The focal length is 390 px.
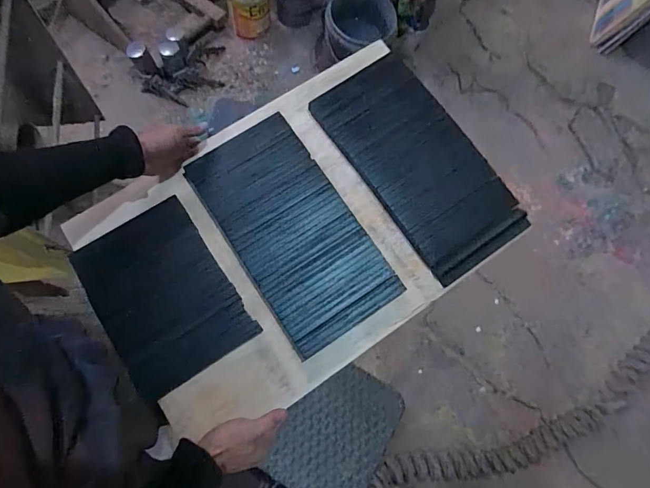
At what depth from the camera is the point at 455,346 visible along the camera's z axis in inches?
58.28

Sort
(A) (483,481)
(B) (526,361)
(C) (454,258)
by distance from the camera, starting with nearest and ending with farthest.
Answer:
(C) (454,258) < (A) (483,481) < (B) (526,361)

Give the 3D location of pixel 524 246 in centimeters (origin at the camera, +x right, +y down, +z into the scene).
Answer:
(82.0, 1.2, 170.6)

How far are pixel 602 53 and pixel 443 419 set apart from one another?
201.2cm

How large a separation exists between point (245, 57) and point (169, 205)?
1462mm

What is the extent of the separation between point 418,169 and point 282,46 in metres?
1.499

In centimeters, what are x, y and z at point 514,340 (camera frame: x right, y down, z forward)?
(69.8, 36.0, 152.5)

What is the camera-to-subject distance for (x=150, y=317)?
20.02 inches

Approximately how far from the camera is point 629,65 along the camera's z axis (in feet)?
6.970

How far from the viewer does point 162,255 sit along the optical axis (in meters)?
0.537

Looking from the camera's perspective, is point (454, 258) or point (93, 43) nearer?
point (454, 258)

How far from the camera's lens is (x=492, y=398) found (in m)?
1.427

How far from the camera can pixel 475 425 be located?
1.374 metres

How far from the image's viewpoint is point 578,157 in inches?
72.65

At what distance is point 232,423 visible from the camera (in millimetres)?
466

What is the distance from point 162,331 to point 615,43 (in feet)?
8.359

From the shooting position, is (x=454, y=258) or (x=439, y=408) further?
(x=439, y=408)

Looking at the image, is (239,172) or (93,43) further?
(93,43)

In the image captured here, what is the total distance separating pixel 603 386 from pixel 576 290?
35.6cm

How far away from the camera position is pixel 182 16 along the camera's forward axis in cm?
177.1

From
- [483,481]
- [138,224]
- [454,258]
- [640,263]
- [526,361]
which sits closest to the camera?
[138,224]

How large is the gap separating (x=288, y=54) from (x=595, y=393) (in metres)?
1.835

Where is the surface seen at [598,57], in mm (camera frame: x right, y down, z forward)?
(1392, -959, 2147)
